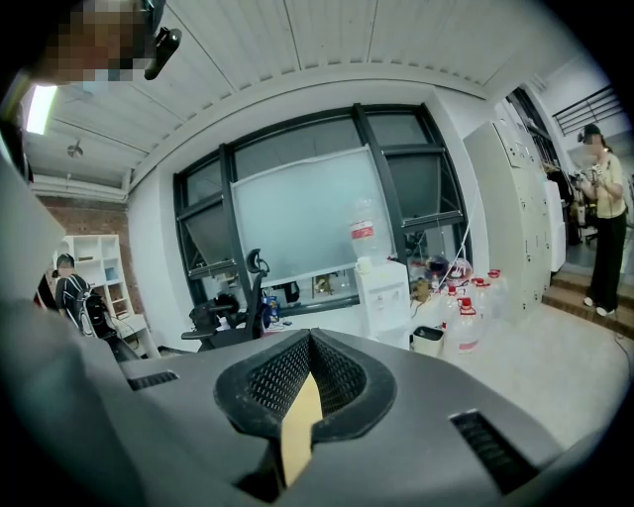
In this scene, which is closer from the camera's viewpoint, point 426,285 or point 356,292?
point 426,285

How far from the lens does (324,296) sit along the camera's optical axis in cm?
164.9

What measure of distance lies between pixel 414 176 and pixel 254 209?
5.910 feet

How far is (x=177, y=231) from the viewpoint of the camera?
1.536 m

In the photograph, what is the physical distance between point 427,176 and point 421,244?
81.5 cm

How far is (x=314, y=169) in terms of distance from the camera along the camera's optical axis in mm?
1429

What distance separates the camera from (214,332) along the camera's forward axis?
0.735m

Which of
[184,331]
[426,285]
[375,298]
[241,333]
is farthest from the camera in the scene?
[184,331]

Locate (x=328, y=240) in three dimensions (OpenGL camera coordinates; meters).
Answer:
(0.128, 0.154, -1.504)

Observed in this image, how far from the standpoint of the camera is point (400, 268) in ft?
2.824

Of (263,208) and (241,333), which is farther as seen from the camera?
(263,208)

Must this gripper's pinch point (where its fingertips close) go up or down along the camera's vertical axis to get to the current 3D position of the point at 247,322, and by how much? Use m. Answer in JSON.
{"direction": "down", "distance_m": 0.408}

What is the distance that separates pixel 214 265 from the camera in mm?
1547

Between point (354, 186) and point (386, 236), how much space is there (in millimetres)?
778

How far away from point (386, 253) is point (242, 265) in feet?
4.548

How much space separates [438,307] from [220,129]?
2.779 m

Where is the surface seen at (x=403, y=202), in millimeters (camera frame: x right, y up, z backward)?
(966, 582, -1462)

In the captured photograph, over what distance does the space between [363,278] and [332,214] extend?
2.685 feet

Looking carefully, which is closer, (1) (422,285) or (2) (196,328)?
(1) (422,285)

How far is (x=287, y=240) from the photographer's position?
5.030 ft

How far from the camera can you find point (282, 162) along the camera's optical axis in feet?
4.988

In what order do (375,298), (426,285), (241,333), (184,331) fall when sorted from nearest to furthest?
(375,298) < (241,333) < (426,285) < (184,331)

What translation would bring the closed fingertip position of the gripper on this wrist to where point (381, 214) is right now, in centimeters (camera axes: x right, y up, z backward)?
(42.9, 31.5, -78.8)

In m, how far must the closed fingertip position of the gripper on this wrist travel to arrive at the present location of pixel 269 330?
1.399

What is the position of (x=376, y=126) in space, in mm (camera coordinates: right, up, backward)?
(719, 1519, -1368)

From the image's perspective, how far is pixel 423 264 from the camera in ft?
5.524

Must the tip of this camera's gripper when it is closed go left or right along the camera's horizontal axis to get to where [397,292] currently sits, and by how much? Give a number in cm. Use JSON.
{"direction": "right", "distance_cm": 52.4}
